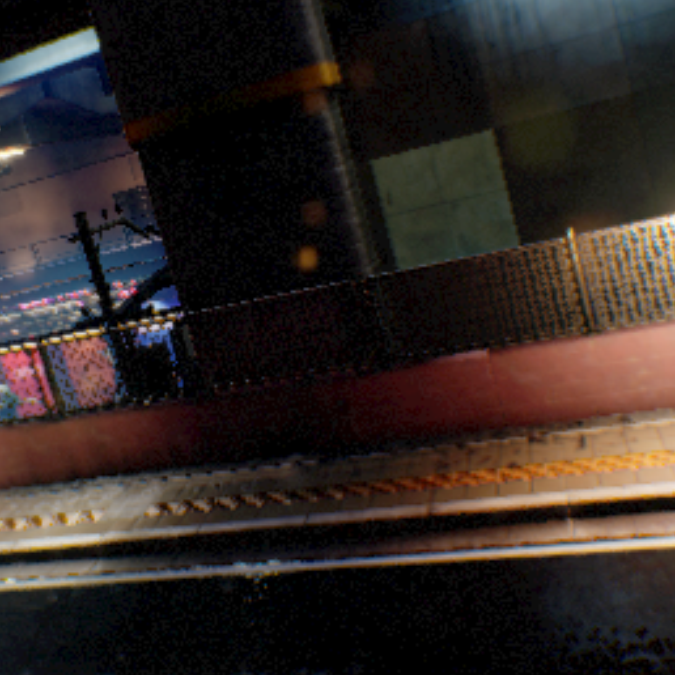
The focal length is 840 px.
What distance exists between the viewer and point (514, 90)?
67.0 ft

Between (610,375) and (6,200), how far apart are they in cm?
5779

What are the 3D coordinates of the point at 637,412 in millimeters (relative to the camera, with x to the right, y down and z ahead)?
(3366, 802, 10761)

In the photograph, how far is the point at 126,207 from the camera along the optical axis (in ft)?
196

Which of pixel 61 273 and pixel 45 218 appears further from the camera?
pixel 45 218

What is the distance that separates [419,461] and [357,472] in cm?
78

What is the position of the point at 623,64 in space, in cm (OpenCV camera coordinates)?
(624, -627, 1989)

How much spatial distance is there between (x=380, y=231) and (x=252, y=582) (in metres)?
14.0

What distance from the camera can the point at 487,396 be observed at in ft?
36.2

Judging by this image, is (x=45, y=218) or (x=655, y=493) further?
(x=45, y=218)

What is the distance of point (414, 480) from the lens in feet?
33.8

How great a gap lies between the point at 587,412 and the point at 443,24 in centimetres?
1255

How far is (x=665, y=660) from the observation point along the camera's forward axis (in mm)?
7042

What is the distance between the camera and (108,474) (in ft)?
41.1

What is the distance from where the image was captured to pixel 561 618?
7733 mm

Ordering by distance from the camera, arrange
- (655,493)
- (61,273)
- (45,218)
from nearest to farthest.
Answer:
(655,493)
(61,273)
(45,218)

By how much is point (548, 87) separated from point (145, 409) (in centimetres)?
1317

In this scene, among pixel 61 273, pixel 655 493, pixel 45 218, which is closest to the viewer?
pixel 655 493

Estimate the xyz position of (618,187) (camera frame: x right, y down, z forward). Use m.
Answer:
(6.29, -3.61, 20.72)

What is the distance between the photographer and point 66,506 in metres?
11.8

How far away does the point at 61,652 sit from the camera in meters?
8.64

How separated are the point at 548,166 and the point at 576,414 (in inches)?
445

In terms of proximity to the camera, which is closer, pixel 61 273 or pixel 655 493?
pixel 655 493
